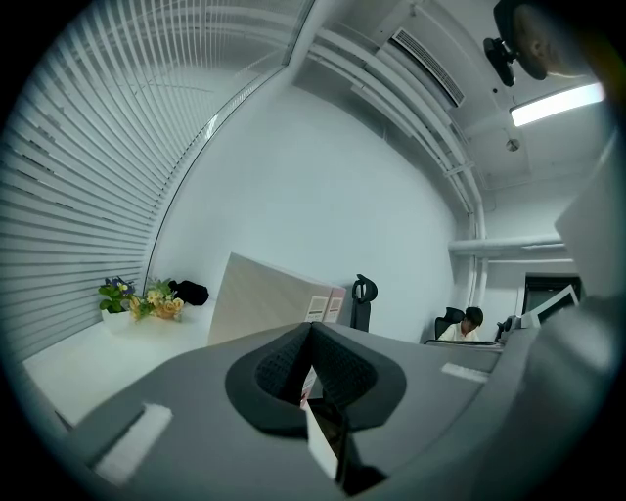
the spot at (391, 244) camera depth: 48.1 inches
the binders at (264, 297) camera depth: 7.6 inches
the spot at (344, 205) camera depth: 41.6 inches
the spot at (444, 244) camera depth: 65.9 inches
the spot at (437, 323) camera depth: 54.2 inches
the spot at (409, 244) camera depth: 52.3 inches
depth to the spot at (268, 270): 7.9 inches
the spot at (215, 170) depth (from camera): 27.6 inches
